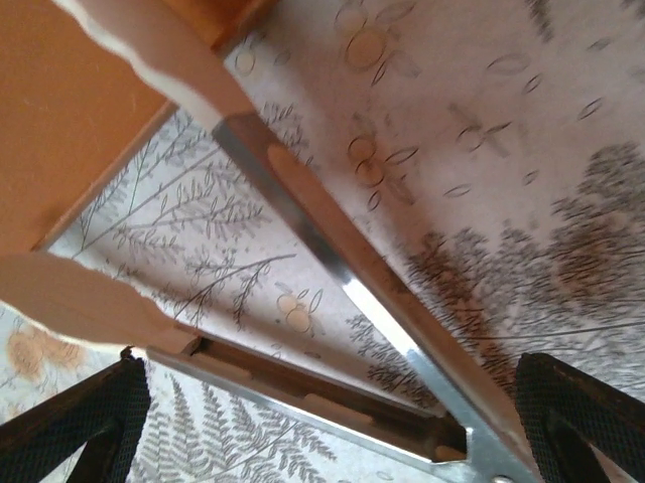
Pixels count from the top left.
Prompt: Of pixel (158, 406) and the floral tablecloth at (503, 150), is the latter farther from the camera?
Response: no

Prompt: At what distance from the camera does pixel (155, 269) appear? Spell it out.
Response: seventeen centimetres

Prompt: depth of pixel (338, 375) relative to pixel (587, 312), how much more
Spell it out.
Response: four centimetres

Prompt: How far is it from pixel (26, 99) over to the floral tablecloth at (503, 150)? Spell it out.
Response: twenty centimetres

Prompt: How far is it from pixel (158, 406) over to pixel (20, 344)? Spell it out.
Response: eleven centimetres

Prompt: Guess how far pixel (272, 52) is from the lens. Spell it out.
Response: thirteen centimetres

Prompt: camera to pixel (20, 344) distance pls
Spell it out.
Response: twenty-three centimetres

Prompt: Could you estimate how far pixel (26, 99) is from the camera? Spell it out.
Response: eighteen centimetres

